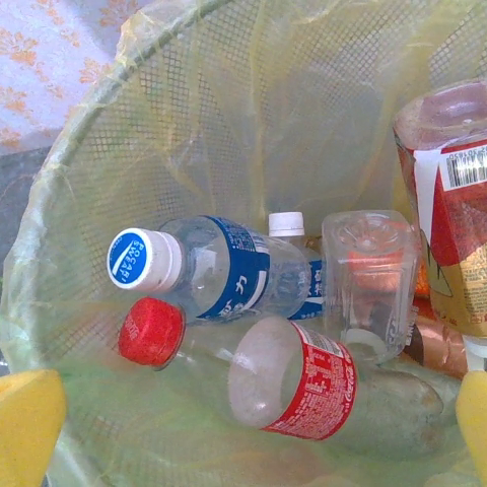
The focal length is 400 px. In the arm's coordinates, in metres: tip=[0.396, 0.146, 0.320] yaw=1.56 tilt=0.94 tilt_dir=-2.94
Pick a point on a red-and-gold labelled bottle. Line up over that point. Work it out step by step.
Red-and-gold labelled bottle: at (479, 203)
Going straight down, the gripper lands at: (334, 415)
Gap right in the image ≈ 0.082 m
Gap up in the image ≈ 0.089 m
Image right, in the arm's axes = (cos(yaw), sin(yaw)) = (cos(1.56), sin(1.56)) = (0.011, 1.000)
Image up, in the arm's axes = (-sin(yaw), cos(yaw)) = (-1.000, 0.011)
Move = gap right · image right + gap up · image up = 0.082 · (0.011, 1.000) + 0.089 · (-1.000, 0.011) = (-0.088, 0.083) m
New position = tip + move = (0.396, 0.146) + (-0.088, 0.083) = (0.308, 0.229) m
Length of the move = √((-0.088)² + 0.083²) = 0.121 m
Already lined up (within 0.02 m)? 0.121 ≥ 0.02, so no
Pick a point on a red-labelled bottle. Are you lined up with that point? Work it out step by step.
Red-labelled bottle: at (296, 380)
Going straight down, the gripper lands at: (334, 415)
Gap right in the image ≈ -0.015 m
Gap up in the image ≈ 0.016 m
Image right, in the arm's axes = (cos(yaw), sin(yaw)) = (cos(1.56), sin(1.56)) = (0.011, 1.000)
Image up, in the arm's axes = (-sin(yaw), cos(yaw)) = (-1.000, 0.011)
Move = gap right · image right + gap up · image up = -0.015 · (0.011, 1.000) + 0.016 · (-1.000, 0.011) = (-0.016, -0.015) m
New position = tip + move = (0.396, 0.146) + (-0.016, -0.015) = (0.380, 0.131) m
Length of the move = √((-0.016)² + (-0.015)²) = 0.022 m
Lined up (within 0.02 m)? 0.022 ≥ 0.02, so no
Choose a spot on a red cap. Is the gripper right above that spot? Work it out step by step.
Red cap: at (151, 329)
Going straight down, the gripper lands at: (334, 415)
Gap right in the image ≈ -0.071 m
Gap up in the image ≈ 0.034 m
Image right, in the arm's axes = (cos(yaw), sin(yaw)) = (cos(1.56), sin(1.56)) = (0.011, 1.000)
Image up, in the arm's axes = (-sin(yaw), cos(yaw)) = (-1.000, 0.011)
Move = gap right · image right + gap up · image up = -0.071 · (0.011, 1.000) + 0.034 · (-1.000, 0.011) = (-0.035, -0.071) m
New position = tip + move = (0.396, 0.146) + (-0.035, -0.071) = (0.361, 0.075) m
Length of the move = √((-0.035)² + (-0.071)²) = 0.079 m
Lined up (within 0.02 m)? 0.079 ≥ 0.02, so no
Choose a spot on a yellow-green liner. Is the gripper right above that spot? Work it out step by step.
Yellow-green liner: at (236, 122)
Going straight down, the gripper lands at: (334, 415)
Gap right in the image ≈ -0.041 m
Gap up in the image ≈ 0.169 m
Image right, in the arm's axes = (cos(yaw), sin(yaw)) = (cos(1.56), sin(1.56)) = (0.011, 1.000)
Image up, in the arm's axes = (-sin(yaw), cos(yaw)) = (-1.000, 0.011)
Move = gap right · image right + gap up · image up = -0.041 · (0.011, 1.000) + 0.169 · (-1.000, 0.011) = (-0.169, -0.039) m
New position = tip + move = (0.396, 0.146) + (-0.169, -0.039) = (0.227, 0.107) m
Length of the move = √((-0.169)² + (-0.039)²) = 0.173 m
Lined up (within 0.02 m)? 0.173 ≥ 0.02, so no
